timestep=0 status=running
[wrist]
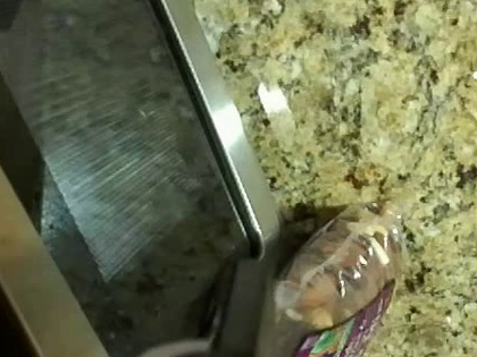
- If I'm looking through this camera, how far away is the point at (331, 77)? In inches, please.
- 19.5in
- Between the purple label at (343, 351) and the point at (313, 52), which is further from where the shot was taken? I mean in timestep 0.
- The point at (313, 52)
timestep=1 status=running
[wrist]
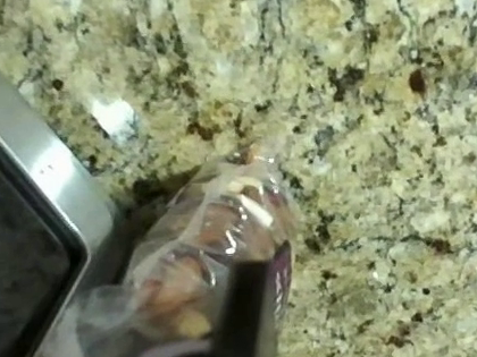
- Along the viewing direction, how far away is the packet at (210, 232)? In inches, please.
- 11.8in
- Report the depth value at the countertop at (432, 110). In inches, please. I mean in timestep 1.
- 14.9in
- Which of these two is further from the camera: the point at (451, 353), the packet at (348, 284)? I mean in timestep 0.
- The point at (451, 353)
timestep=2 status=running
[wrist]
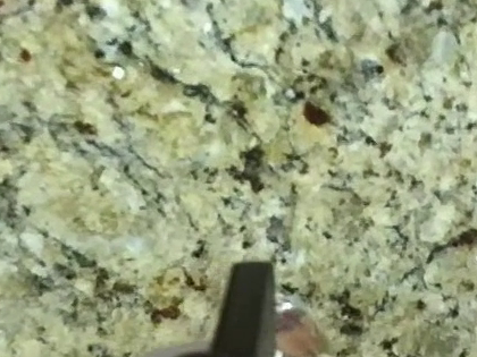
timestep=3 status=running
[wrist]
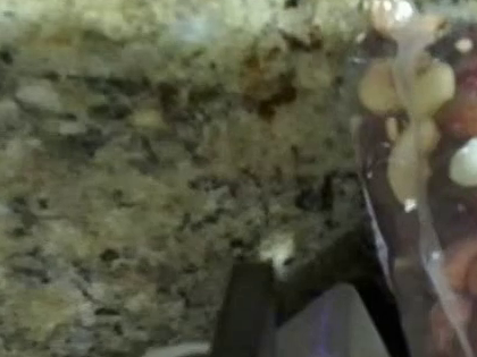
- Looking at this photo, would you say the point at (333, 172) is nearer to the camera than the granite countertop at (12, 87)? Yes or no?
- No
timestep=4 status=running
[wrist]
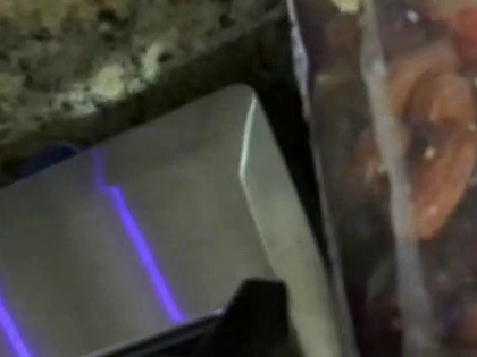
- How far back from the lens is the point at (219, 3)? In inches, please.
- 8.4in
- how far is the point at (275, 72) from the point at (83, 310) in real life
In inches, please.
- 3.6in
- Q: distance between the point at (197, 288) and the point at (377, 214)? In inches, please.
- 2.0in
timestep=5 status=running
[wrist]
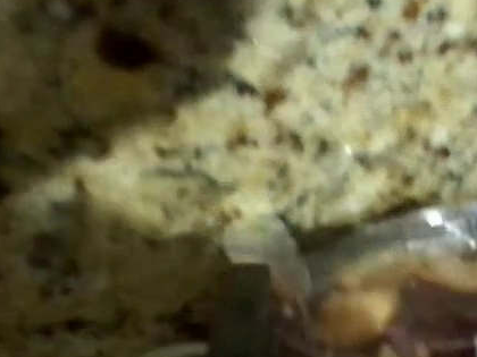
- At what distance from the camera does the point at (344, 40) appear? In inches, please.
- 6.0in
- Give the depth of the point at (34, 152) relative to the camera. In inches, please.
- 6.0in
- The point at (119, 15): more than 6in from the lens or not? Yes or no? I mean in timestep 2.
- Yes
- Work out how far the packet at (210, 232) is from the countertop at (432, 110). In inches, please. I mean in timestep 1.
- 5.4in
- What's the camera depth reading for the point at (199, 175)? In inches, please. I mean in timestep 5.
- 6.6in
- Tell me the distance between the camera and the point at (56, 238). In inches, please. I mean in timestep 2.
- 13.2in
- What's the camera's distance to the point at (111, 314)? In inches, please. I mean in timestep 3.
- 10.0in
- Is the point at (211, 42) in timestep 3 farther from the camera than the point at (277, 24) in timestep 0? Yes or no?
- No
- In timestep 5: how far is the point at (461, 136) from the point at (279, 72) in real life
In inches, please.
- 2.0in
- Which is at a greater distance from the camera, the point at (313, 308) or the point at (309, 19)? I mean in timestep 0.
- The point at (309, 19)
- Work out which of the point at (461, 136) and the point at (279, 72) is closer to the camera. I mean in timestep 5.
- The point at (279, 72)
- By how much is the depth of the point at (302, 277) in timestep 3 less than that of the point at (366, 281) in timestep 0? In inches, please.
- 6.4in
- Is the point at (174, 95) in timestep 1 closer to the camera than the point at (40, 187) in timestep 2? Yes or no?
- No
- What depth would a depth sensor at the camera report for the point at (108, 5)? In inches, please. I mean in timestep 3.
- 7.5in
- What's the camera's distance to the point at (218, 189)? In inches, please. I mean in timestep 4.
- 7.0in
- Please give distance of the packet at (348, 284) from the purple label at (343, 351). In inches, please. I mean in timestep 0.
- 1.6in
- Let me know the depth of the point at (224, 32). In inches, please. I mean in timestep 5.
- 5.7in
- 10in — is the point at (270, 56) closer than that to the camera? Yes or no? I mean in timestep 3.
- Yes
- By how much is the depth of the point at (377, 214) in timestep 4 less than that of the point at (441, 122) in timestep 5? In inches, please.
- 1.8in
